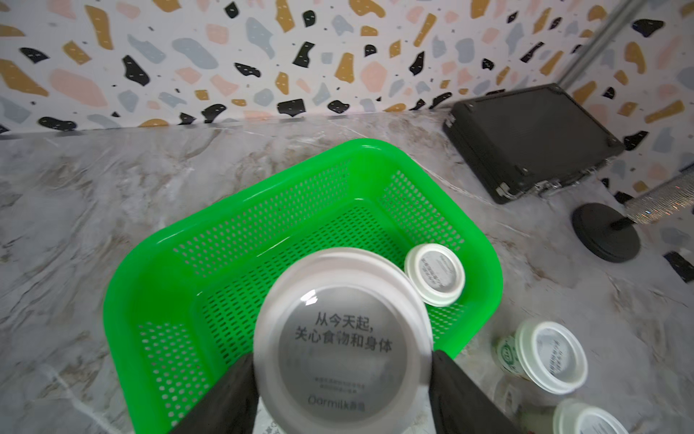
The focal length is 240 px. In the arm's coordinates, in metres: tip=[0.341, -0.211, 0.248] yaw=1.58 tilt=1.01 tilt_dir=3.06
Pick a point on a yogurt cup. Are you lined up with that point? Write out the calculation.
Yogurt cup: pixel (341, 349)
Where the gripper would land if lowered straight down: (343, 363)
Offset right in the image ≈ -0.002 m
Offset up in the image ≈ 0.004 m
Image right, in the arm's axes = (cos(yaw), sin(yaw)) = (cos(1.58), sin(1.58)) = (-0.009, 1.000)
Image up, in the arm's axes = (-sin(yaw), cos(yaw)) = (-1.000, -0.009)
Move = offset right × image right + offset up × image up = -0.002 × (-0.009, 1.000) + 0.004 × (-1.000, -0.009) = (-0.004, -0.002) m
Goal = tip + move = (0.341, -0.211) + (-0.004, -0.002) = (0.337, -0.213) m
Length of the move = √((-0.004)² + (-0.002)²) = 0.004 m
Lined up (within 0.02 m)? 0.004 < 0.02, so yes
